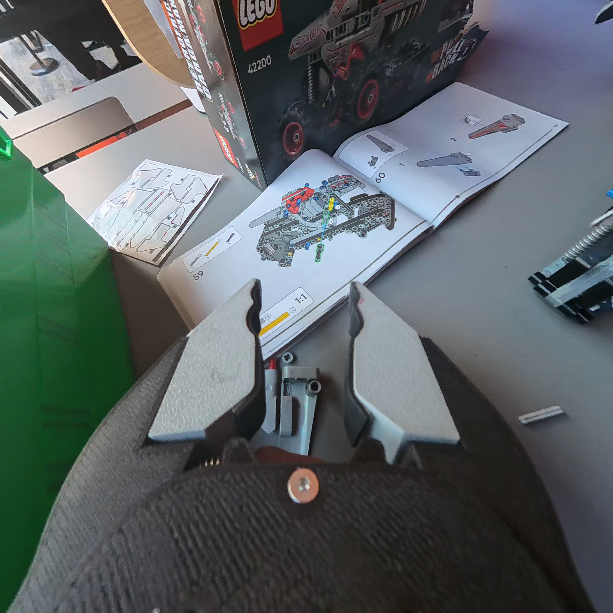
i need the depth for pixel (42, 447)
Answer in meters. 0.095
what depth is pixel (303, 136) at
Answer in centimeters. 21.9
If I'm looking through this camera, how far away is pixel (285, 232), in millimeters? 219
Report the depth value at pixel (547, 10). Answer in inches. 13.5
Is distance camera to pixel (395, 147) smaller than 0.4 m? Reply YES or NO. YES
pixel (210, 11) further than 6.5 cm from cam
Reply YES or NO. YES
